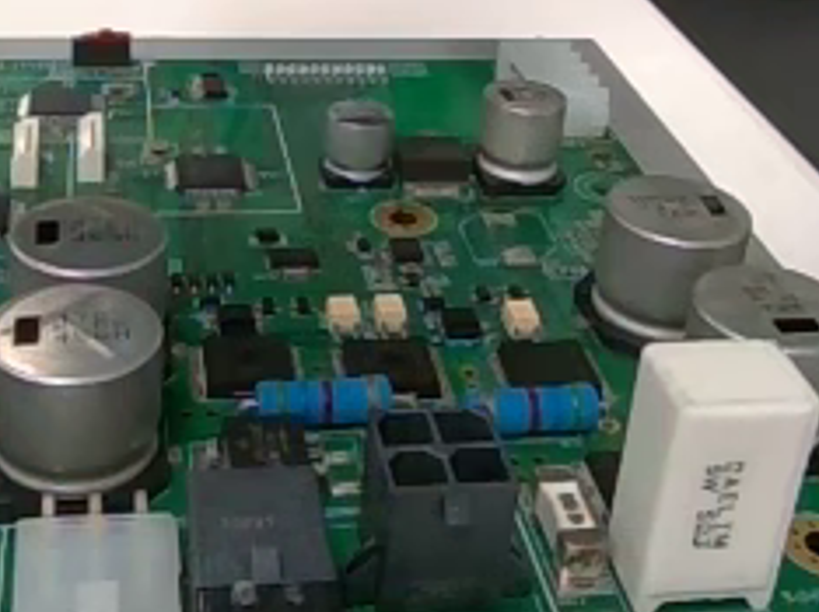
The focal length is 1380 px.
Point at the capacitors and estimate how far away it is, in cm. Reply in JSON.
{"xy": [64, 372], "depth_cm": 13.3}
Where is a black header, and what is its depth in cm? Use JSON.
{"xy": [260, 515], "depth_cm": 12.2}
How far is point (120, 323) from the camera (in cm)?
14.1
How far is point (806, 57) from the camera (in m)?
2.945
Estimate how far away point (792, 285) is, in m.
0.155
